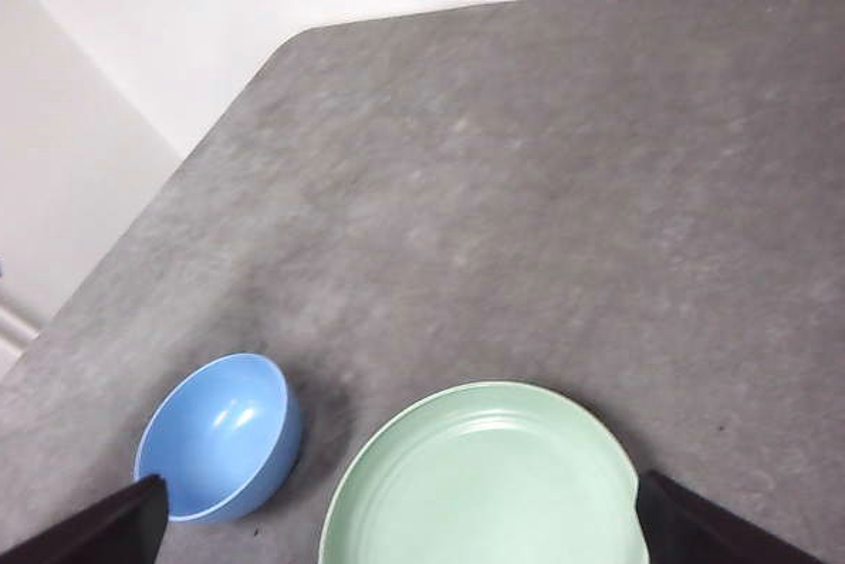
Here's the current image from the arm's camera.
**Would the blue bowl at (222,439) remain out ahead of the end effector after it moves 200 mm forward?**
Yes

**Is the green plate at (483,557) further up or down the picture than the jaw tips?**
Down

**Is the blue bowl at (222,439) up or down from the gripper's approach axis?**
Down

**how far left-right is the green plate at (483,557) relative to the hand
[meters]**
0.05 m to the right

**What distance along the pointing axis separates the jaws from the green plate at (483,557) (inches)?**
About 8 in

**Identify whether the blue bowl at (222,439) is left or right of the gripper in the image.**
Left

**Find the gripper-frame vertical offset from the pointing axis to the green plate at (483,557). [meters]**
0.18 m down

